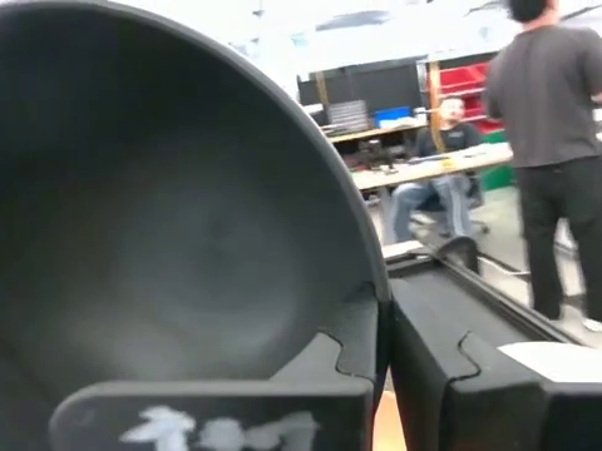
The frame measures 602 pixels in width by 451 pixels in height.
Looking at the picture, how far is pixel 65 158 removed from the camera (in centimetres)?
14.4

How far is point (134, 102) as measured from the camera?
130 millimetres

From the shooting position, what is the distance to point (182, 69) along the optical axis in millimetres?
117

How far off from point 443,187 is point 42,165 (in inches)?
105.97

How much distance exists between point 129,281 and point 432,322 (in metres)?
0.124

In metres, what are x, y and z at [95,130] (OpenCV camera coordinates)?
(-0.066, -0.031, 0.138)

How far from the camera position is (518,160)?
169.8 centimetres

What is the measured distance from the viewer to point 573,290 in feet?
6.624

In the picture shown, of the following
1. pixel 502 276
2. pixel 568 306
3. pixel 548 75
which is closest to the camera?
pixel 548 75

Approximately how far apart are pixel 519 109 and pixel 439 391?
1.873m

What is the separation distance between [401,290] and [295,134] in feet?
0.173

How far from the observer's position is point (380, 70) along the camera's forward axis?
3952 mm

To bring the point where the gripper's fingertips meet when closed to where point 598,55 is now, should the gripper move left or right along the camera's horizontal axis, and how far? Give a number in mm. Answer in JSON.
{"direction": "right", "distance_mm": 1082}

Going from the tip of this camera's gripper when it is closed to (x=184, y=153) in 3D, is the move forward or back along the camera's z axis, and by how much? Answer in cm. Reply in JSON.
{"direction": "forward", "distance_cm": 3.5}

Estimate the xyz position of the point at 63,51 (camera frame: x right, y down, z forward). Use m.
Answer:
(-0.064, -0.047, 0.116)

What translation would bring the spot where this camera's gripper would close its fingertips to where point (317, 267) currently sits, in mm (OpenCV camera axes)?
(-15, -5, 25)

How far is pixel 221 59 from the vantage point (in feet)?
0.324

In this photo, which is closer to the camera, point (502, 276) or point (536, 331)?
point (536, 331)

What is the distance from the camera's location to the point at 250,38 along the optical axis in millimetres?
4507

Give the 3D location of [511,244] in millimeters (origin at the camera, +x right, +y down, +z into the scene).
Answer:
(1470, 136, 2694)

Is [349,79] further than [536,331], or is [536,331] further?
[349,79]

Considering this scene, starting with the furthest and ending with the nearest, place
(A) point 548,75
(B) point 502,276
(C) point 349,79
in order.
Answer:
1. (C) point 349,79
2. (B) point 502,276
3. (A) point 548,75

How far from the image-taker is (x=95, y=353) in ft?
0.520

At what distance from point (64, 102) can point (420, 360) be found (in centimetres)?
12.6

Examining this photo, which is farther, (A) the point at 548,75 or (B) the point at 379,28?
(B) the point at 379,28

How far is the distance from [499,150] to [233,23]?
3.346m

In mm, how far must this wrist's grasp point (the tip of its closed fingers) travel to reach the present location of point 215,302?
73
